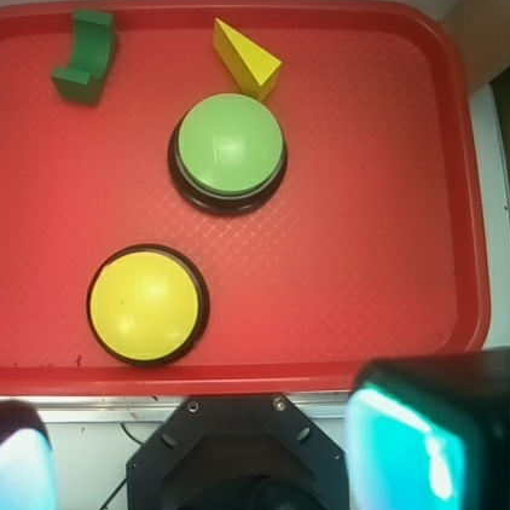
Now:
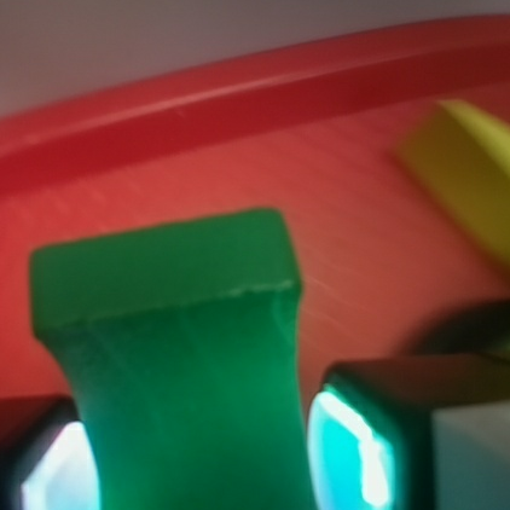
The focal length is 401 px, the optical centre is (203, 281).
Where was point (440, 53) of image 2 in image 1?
[251, 9]
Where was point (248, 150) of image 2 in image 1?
[166, 34]
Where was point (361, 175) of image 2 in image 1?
[209, 53]
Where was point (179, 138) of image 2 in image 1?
[140, 22]
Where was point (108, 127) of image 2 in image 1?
[113, 11]
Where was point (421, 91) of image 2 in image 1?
[244, 25]
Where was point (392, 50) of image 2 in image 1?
[229, 4]
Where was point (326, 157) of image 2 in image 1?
[197, 43]
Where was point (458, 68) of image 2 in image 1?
[261, 17]
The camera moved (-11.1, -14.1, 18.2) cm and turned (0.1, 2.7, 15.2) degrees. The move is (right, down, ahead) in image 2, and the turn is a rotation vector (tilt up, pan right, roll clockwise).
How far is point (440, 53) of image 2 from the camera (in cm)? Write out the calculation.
Same point in image 1: (251, 9)
Lens distortion: too large to triangulate
Depth by eye ≈ 12.3 cm
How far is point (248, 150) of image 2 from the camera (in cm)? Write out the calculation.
Same point in image 1: (166, 34)
Lens distortion: too large to triangulate
Depth by eye ≈ 13.2 cm
